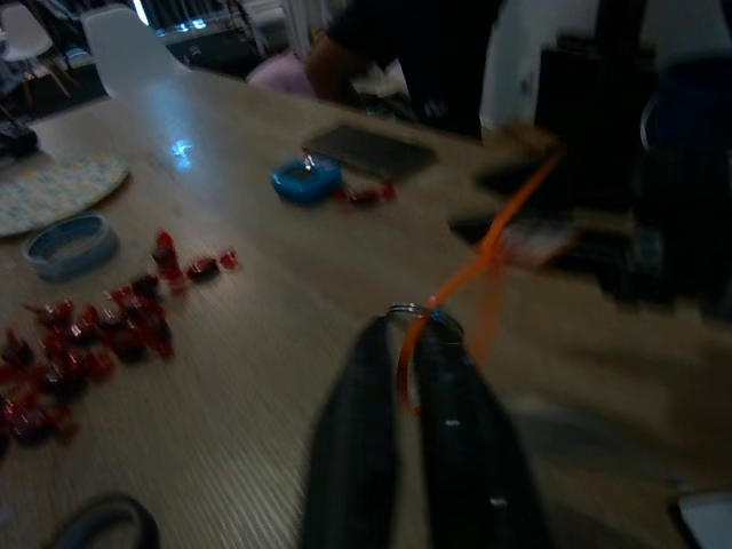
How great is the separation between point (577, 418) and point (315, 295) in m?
0.22

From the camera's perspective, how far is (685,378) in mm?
271

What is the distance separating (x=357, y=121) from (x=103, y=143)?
0.43 m

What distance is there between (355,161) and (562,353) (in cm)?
36.0

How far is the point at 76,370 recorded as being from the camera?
1.128 ft

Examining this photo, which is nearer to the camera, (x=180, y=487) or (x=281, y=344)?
(x=180, y=487)

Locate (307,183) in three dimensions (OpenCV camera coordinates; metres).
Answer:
(-0.071, -0.102, 0.518)

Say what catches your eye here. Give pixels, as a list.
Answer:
- orange strap (496,238)
- metal key ring (403,308)

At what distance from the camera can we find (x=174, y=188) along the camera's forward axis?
0.62 meters

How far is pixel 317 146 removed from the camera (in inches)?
24.69

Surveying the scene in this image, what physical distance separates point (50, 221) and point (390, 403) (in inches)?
25.41

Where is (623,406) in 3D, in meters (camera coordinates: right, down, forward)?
(0.143, 0.074, 0.263)

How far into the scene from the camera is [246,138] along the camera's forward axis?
0.70 m

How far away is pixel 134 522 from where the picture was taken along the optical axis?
250mm

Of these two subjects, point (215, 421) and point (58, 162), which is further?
point (58, 162)

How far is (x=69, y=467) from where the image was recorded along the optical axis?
0.937 feet

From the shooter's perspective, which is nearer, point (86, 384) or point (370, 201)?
point (86, 384)

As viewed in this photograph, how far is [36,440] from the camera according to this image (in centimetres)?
30.2
